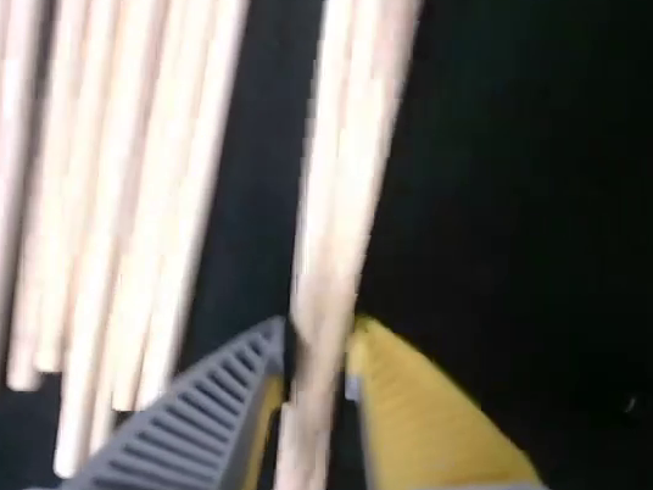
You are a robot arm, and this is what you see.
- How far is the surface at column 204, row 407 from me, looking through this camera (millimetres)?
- 96 millimeters.
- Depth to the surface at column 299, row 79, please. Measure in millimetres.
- 94 millimeters.
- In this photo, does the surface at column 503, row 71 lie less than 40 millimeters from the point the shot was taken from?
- No.
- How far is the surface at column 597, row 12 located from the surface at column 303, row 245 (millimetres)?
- 62 millimeters.
